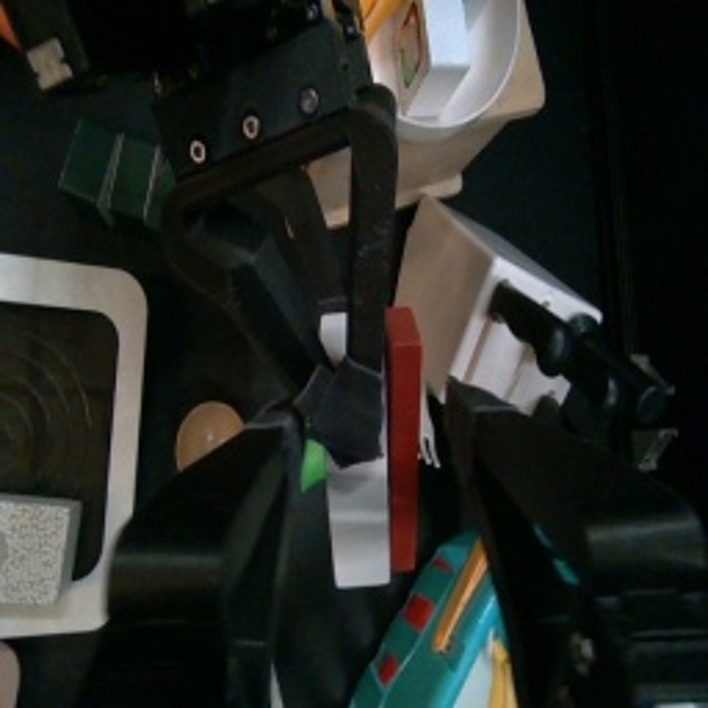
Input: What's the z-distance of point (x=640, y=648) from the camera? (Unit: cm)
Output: 6.6 cm
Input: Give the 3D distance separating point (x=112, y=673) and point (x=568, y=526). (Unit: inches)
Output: 3.0 in
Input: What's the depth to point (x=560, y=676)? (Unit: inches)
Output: 3.3 in
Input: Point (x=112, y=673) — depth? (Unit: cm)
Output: 6.7 cm
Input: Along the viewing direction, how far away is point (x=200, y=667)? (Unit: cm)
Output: 6.7 cm
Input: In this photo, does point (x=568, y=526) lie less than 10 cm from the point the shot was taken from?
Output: yes
